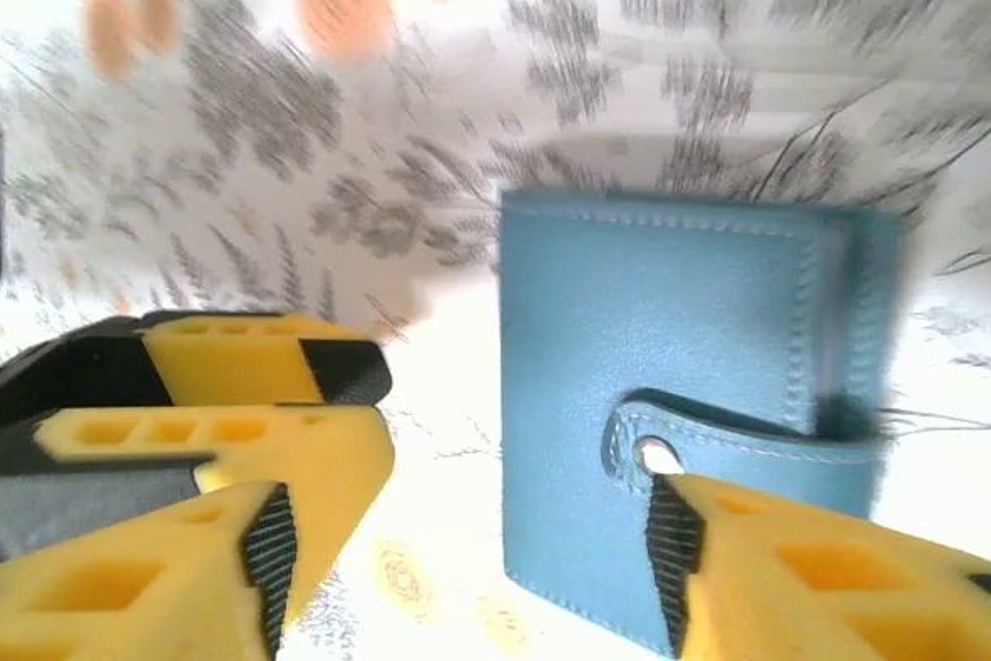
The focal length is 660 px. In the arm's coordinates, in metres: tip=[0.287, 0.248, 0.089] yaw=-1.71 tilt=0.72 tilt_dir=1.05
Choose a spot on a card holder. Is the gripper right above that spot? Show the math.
Card holder: at (705, 330)
Where the gripper would land: (639, 387)
Error right in the picture ≈ 0.013 m
Error up in the picture ≈ 0.014 m
Picture right, in the arm's axes = (cos(yaw), sin(yaw)) = (cos(-1.71), sin(-1.71)) = (-0.139, -0.990)
Picture up, in the arm's axes = (-sin(yaw), cos(yaw)) = (0.990, -0.139)
Move = error right · picture right + error up · picture up = 0.013 · (-0.139, -0.990) + 0.014 · (0.990, -0.139) = (0.012, -0.015) m
New position = tip + move = (0.287, 0.248) + (0.012, -0.015) = (0.299, 0.233) m
Length of the move = √(0.012² + (-0.015)²) = 0.019 m
Lined up (within 0.02 m)? 0.019 < 0.02, so yes
